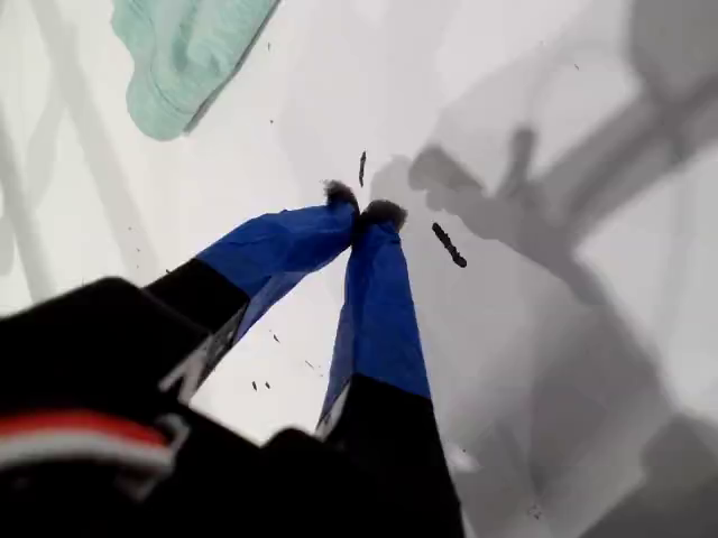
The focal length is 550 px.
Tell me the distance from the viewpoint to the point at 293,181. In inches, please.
About 8.1 inches from the camera.
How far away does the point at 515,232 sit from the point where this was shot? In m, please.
About 0.150 metres from the camera.
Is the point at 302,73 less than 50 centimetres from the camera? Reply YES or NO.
YES.
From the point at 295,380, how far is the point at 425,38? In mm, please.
Estimated: 138 millimetres.
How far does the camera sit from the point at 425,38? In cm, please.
The point at 425,38 sits about 15.7 centimetres away.
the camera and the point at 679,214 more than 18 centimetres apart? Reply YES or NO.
NO.
